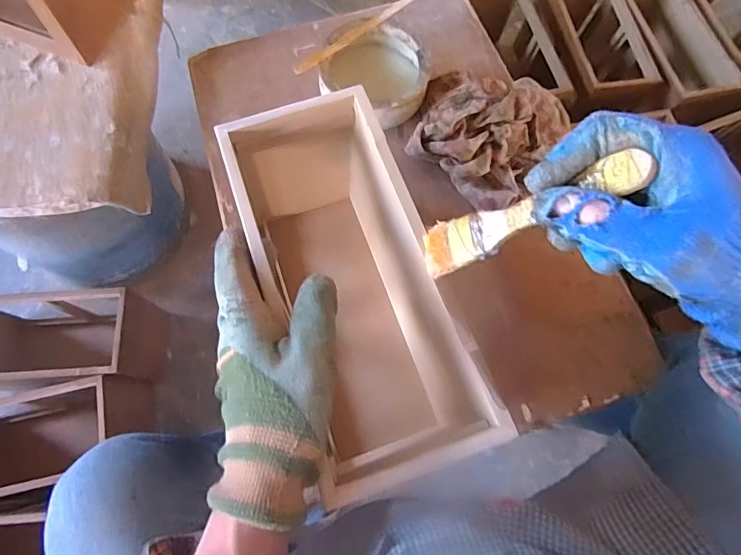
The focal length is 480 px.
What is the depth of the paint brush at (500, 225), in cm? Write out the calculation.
Opposite edges: (425, 256), (653, 157)
Physical size across the view ≈ 15.0 cm
Apparent size = sqrt((653 - 425)^2 + (256 - 157)^2) = 249 px
Distance from the camera = focal length * physical size / apparent size = 480 * 15.0 / 249 = 28.9 cm
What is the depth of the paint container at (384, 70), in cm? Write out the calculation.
Opposite edges: (326, 42), (424, 97)
Physical size across the view ≈ 14.0 cm
Apparent size = sqrt((424 - 326)^2 + (97 - 42)^2) = 112 px
Distance from the camera = focal length * physical size / apparent size = 480 * 14.0 / 112 = 60.0 cm
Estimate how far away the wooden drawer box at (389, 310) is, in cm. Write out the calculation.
Opposite edges: (311, 97), (422, 475)
Physical size across the view ≈ 35.5 cm
Apparent size = sqrt((422 - 311)^2 + (475 - 97)^2) = 394 px
Distance from the camera = focal length * physical size / apparent size = 480 * 35.5 / 394 = 43.2 cm
